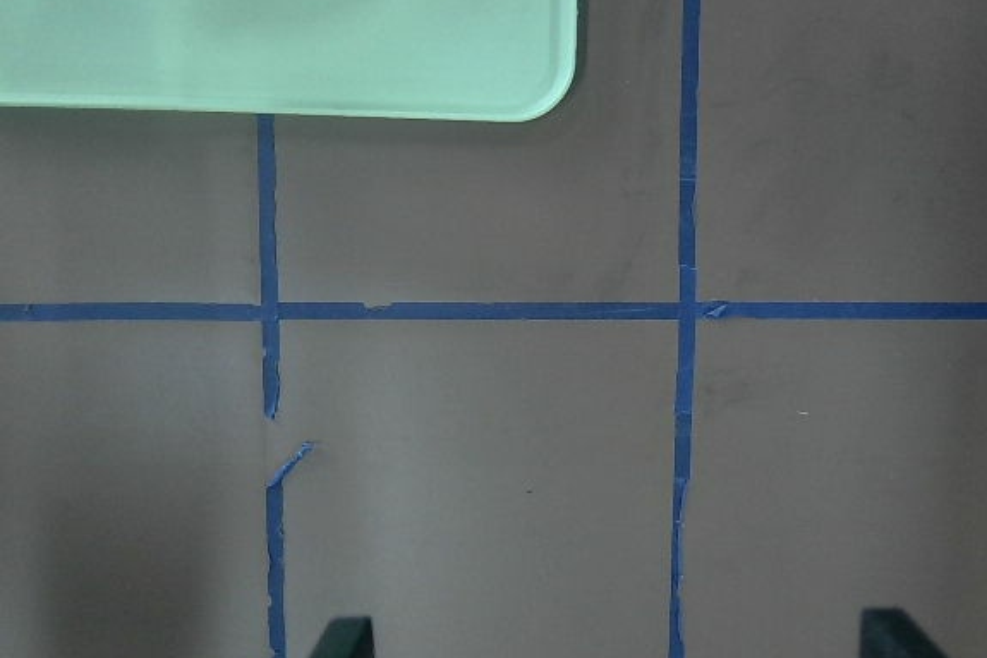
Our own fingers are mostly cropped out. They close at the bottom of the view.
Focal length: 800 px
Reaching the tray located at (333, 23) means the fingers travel 5 in to the left, 8 in up and 12 in forward.
